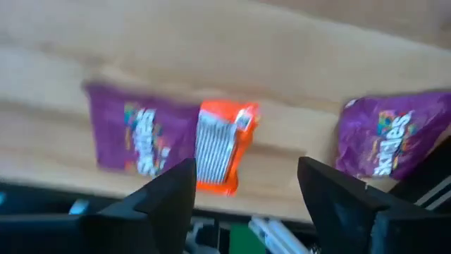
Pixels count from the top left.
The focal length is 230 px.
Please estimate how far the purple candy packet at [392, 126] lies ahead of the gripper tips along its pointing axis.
1.8 inches.
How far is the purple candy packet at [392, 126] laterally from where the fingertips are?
3.8 inches to the right.
